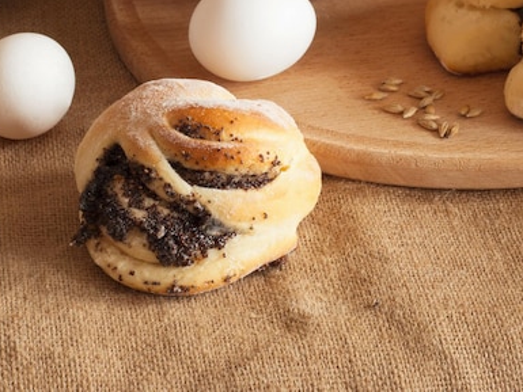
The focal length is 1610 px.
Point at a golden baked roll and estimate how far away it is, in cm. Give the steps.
Location: (192, 187)
Edge pixels: (80, 204), (319, 168)
Size in pixels = sqrt((319 - 80)^2 + (204 - 168)^2) = 242 px
Real size ≈ 9.7 cm
Depth = focal length * real size / size in pixels = 1610 * 9.7 / 242 = 64.5 cm
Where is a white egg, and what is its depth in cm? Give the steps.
Location: (251, 29)
Edge pixels: (189, 41), (314, 15)
Size in pixels = sqrt((314 - 189)^2 + (41 - 15)^2) = 128 px
Real size ≈ 5.7 cm
Depth = focal length * real size / size in pixels = 1610 * 5.7 / 128 = 71.7 cm
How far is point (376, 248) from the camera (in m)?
0.672
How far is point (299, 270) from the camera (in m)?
0.664
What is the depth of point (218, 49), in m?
0.717
